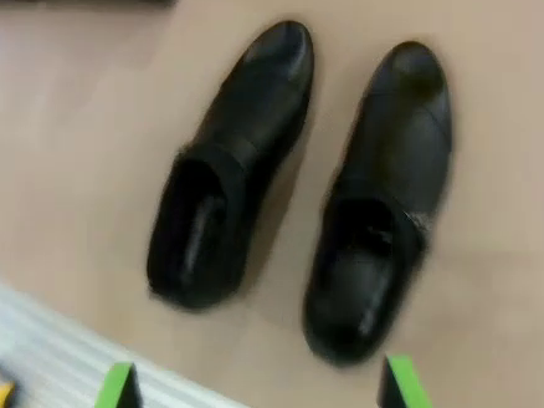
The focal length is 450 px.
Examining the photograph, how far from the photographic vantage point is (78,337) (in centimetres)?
59.0

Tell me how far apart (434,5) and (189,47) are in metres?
0.25

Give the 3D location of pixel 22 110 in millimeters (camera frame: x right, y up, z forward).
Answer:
(-309, 122, 498)

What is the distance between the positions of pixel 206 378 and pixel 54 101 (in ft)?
1.18

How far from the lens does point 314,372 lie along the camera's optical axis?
0.38m

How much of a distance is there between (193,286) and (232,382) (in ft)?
0.42

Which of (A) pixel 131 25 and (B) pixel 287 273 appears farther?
(A) pixel 131 25

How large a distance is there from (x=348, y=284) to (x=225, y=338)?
0.476 feet

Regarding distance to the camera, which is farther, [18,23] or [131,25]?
[18,23]

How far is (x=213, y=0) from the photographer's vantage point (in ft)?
1.48

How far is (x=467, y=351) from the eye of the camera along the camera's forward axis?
1.152 ft

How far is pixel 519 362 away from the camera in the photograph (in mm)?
338

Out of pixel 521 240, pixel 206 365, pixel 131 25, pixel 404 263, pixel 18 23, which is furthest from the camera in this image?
pixel 18 23

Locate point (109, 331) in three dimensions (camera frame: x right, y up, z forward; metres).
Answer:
(-0.166, -0.129, 0.430)

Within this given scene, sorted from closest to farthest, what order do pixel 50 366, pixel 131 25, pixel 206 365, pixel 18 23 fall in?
pixel 206 365 < pixel 131 25 < pixel 18 23 < pixel 50 366

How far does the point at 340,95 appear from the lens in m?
0.41

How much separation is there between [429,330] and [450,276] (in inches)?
1.94

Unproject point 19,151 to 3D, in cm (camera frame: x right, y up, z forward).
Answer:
(-30.7, 6.9, 49.0)

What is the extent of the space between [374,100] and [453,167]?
0.09 m

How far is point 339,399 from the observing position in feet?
1.22

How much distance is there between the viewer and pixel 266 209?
40.8 centimetres

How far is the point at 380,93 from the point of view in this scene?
359mm
